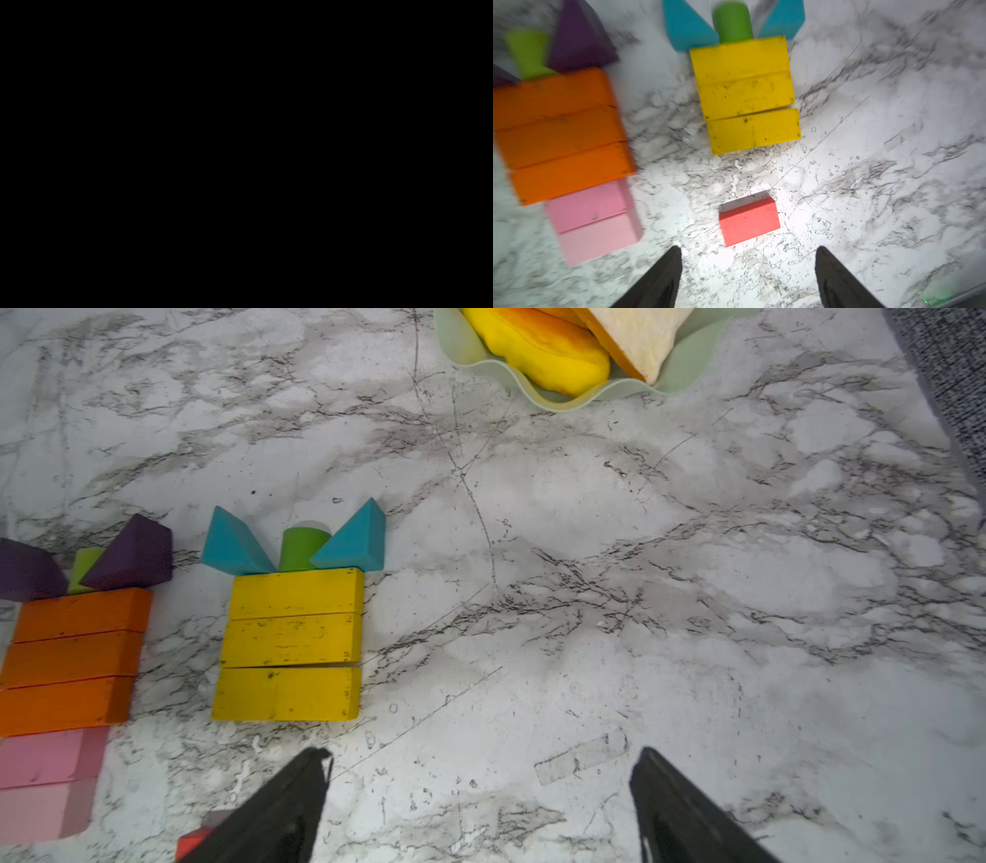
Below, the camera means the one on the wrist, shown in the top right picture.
**Question:** What's the remaining forward stroke to the loose red block at (749, 221)? Reply in plain English.
**Answer:** To be level with the loose red block at (749, 221), the gripper must still advance 6.6 cm.

**Question:** How much do the fingers need to go left or right to get in line with the loose red block at (749, 221)? Reply in plain English.
**Answer:** The side-to-side move that centers the gripper on the loose red block at (749, 221) is 0.5 cm right.

